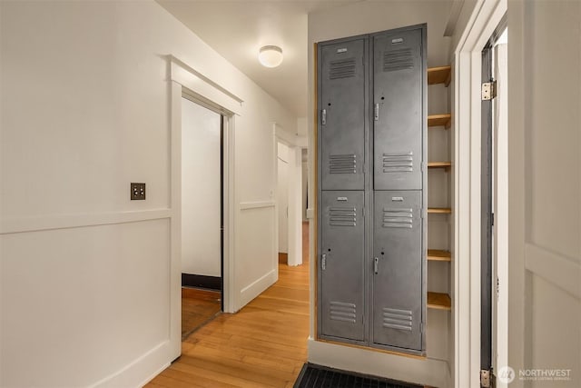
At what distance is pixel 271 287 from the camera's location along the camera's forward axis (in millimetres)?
3855

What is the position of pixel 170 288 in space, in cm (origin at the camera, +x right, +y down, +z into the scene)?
(-89, 70, 217)

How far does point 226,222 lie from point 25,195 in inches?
71.4

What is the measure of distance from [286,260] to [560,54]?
501 centimetres

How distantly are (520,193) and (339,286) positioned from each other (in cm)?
134

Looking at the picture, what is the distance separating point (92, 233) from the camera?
159 cm

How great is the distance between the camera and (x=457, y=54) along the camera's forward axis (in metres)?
1.66

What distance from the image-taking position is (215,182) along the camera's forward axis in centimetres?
372

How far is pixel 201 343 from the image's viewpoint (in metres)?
2.42

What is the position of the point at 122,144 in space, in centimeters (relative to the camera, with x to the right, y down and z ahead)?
(-102, -30, 177)

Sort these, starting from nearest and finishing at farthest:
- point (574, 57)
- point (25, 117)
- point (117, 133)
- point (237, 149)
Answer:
point (574, 57) → point (25, 117) → point (117, 133) → point (237, 149)

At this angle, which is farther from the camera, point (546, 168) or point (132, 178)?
point (132, 178)

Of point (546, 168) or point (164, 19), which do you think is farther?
point (164, 19)

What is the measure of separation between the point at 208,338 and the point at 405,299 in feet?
5.51

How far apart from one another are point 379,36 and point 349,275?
60.4 inches

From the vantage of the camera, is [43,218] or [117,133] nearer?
[43,218]

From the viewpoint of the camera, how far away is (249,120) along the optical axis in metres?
3.32

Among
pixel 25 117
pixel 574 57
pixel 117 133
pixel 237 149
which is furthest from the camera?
pixel 237 149

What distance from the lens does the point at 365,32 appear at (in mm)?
2057

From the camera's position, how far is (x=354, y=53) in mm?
1887

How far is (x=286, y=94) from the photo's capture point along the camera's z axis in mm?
3834

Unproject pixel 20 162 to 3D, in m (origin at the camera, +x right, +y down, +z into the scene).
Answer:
(-1.20, -0.14, 1.30)

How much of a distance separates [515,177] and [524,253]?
211 mm
